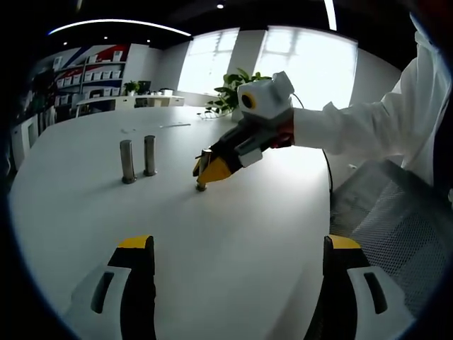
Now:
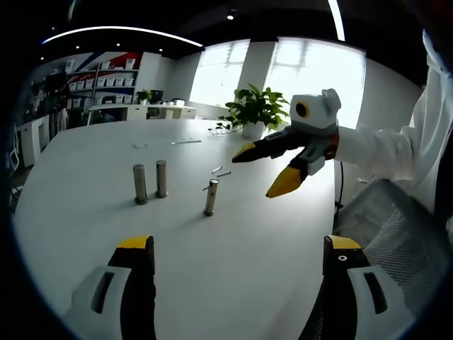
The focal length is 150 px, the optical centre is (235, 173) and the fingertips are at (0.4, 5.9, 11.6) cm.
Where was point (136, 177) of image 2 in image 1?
[123, 155]
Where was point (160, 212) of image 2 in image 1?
[149, 190]
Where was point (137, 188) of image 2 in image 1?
[124, 166]
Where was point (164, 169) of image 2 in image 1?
[152, 146]
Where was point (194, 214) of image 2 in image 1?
[185, 191]
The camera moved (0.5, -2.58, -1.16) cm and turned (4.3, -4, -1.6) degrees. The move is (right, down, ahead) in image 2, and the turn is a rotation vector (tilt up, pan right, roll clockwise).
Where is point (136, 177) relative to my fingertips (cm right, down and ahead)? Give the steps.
Same point in image 1: (123, 155)
Lens distortion: too large to triangulate
Depth by eye ~ 19.6 cm
Right of the camera ~ -15.5 cm
Down from the camera ~ 0.6 cm
From the fingertips = (right, down, depth) - fingertips = (-15.5, 0.6, 19.6) - (0.4, 5.9, 11.6) = (-15.9, -5.3, 8.0) cm
Between the fingers? no
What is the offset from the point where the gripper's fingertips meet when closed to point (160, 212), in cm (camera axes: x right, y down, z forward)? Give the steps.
Same point in image 1: (149, 190)
Lens distortion: too large to triangulate
Depth by eye ~ 21.5 cm
Right of the camera ~ -12.2 cm
Down from the camera ~ 6.3 cm
From the fingertips = (right, down, depth) - fingertips = (-12.2, 6.3, 21.5) - (0.4, 5.9, 11.6) = (-12.6, 0.4, 9.9) cm
Between the fingers? no
